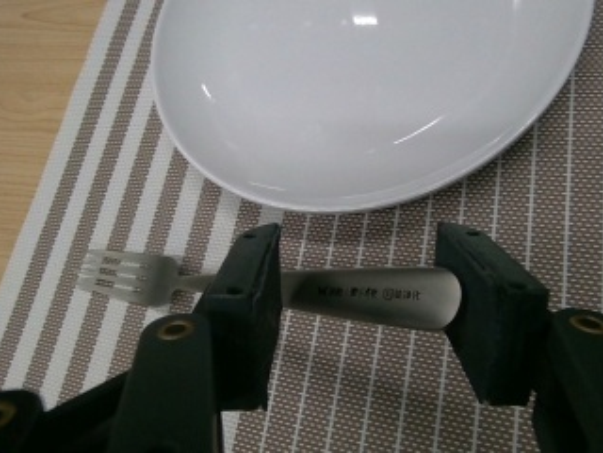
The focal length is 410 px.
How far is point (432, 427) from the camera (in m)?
0.15
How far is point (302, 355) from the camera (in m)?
0.17
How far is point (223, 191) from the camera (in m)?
0.20
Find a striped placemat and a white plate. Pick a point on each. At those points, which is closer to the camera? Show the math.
Striped placemat: at (586, 206), depth ≈ 15.5 cm
White plate: at (370, 85), depth ≈ 19.1 cm
Depths: 15.5 < 19.1
Closer: striped placemat
